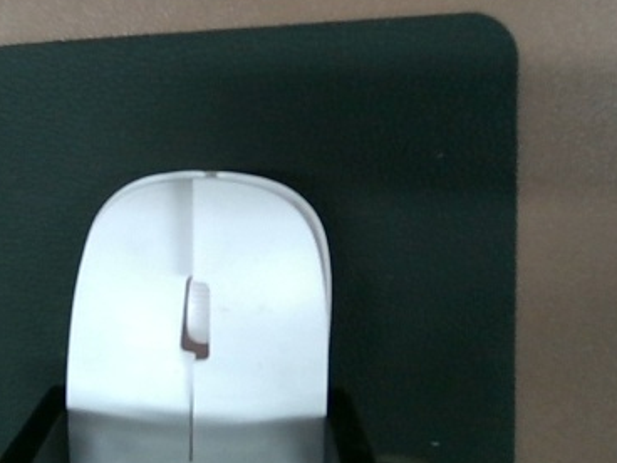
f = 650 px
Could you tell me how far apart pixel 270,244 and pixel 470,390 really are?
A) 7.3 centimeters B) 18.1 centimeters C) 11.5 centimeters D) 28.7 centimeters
A) 7.3 centimeters
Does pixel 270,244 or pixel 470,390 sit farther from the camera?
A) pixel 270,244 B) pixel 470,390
B) pixel 470,390
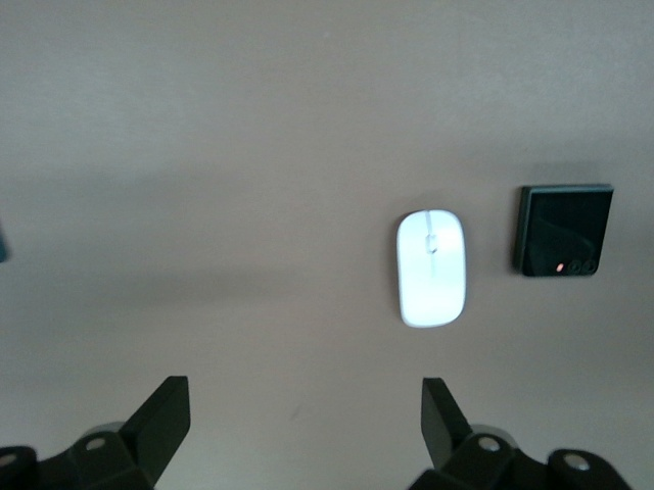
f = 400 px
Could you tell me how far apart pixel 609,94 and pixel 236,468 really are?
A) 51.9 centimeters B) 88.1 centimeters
A) 51.9 centimeters
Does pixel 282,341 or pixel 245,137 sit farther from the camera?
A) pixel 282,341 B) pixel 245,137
A) pixel 282,341
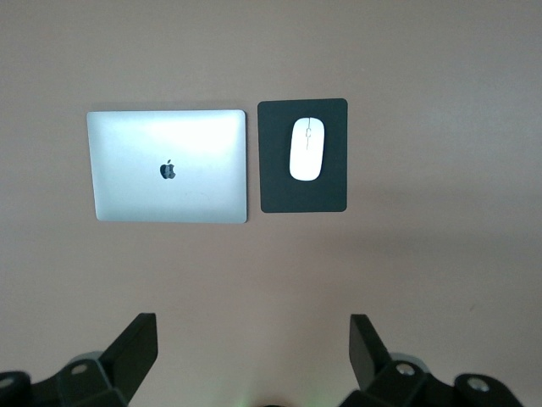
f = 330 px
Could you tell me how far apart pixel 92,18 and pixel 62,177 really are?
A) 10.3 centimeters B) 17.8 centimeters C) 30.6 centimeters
C) 30.6 centimeters
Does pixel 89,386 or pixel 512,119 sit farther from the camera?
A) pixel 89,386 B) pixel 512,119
B) pixel 512,119
